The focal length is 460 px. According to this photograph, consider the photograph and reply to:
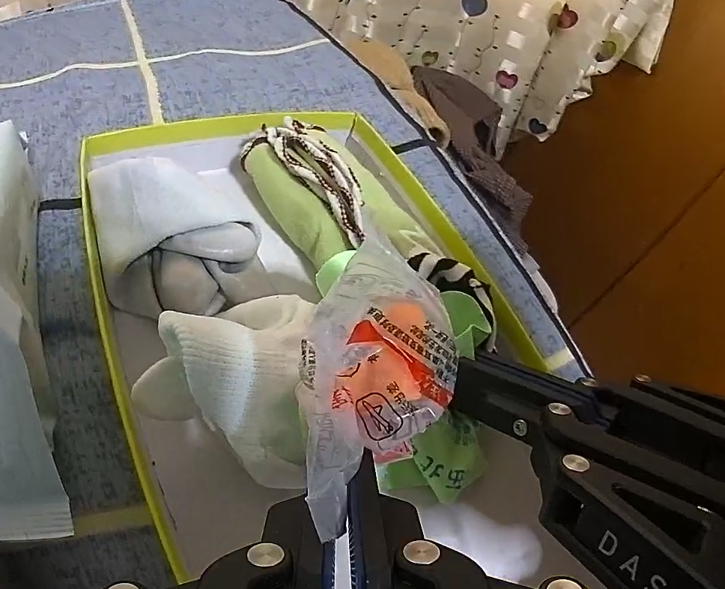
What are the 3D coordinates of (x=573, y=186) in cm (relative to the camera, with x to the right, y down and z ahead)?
(44.5, -23.7, 88.7)

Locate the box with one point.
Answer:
(126,367)

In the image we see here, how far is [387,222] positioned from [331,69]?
7.67 inches

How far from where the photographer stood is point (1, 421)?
88mm

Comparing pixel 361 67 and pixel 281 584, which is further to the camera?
pixel 361 67

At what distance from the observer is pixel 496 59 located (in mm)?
746

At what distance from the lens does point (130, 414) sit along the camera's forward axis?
0.124m

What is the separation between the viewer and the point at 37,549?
107 millimetres

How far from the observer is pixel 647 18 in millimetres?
610

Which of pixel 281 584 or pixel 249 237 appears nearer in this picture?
pixel 281 584

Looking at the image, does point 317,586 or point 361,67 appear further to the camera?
point 361,67

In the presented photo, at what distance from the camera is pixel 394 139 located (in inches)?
11.43

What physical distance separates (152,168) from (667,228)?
0.875 meters

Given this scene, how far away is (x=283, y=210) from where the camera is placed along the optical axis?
0.206m

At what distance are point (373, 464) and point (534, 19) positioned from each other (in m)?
0.823

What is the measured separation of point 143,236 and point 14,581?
13.2 cm

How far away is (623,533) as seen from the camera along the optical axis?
76mm

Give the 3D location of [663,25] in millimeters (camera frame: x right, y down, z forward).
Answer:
(558, -514, 610)
